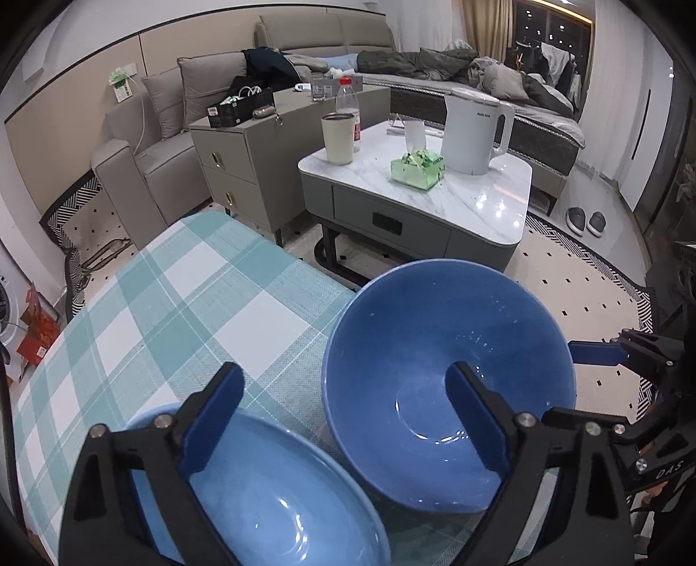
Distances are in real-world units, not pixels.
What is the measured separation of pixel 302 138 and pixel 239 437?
2.632 ft

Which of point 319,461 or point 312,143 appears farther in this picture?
point 312,143

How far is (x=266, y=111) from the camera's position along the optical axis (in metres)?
0.593

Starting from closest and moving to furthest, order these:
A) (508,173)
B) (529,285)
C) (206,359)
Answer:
(206,359)
(508,173)
(529,285)

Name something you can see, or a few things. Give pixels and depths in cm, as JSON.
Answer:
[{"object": "white kettle", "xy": [472, 131], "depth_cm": 53.4}, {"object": "checked tablecloth", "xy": [196, 314], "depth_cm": 27.0}, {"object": "bottle", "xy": [348, 102], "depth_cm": 59.0}, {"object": "green tissue pack", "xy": [418, 168], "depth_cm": 52.6}, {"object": "cream cup", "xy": [337, 137], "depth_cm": 58.2}, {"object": "shallower light blue plate", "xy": [279, 492], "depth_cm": 14.2}]

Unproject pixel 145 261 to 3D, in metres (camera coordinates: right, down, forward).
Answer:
(-0.316, -0.045, 0.332)

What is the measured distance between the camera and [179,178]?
38.04 inches

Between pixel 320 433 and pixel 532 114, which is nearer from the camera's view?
pixel 320 433

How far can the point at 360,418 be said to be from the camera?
149 mm

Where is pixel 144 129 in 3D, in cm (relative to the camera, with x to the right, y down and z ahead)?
(-121.2, -96.6, 103.9)

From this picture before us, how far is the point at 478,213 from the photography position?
509 mm

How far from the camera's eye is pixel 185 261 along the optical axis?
0.325 meters

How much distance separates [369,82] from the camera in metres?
1.278

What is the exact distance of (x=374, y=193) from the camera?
559mm

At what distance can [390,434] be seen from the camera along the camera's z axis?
161 mm

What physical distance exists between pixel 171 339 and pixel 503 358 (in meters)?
0.330

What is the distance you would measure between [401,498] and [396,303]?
0.132 metres

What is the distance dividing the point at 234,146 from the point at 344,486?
0.807 m
